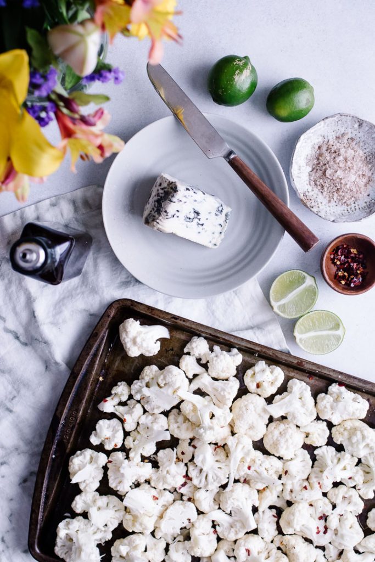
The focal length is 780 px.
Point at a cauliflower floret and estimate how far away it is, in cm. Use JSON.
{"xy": [159, 388], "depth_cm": 83.7}
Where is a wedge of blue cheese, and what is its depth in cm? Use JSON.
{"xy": [186, 212], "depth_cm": 79.8}
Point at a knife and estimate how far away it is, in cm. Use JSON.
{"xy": [225, 152], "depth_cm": 81.1}
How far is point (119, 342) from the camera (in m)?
0.86
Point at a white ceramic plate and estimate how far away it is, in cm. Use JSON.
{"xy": [209, 176], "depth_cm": 83.6}
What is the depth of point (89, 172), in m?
0.85
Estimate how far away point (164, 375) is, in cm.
83.3
